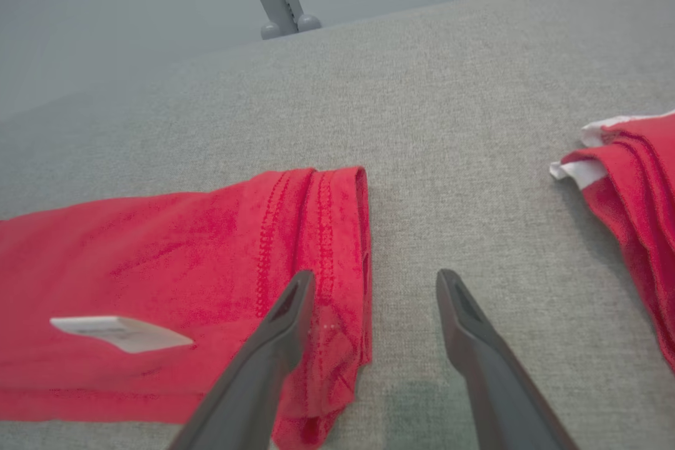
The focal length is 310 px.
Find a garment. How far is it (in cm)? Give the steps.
Location: (156, 250)
Opposite edges: (170, 194), (170, 422)
Span in the image = 422 − 194 = 228 px
Actual span ≈ 10.8 cm
Depth = focal length × actual span / span in the image = 310 × 10.8 / 228 = 14.7 cm
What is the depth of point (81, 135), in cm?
24.3
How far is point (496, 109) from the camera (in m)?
0.166
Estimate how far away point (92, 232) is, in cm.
16.0
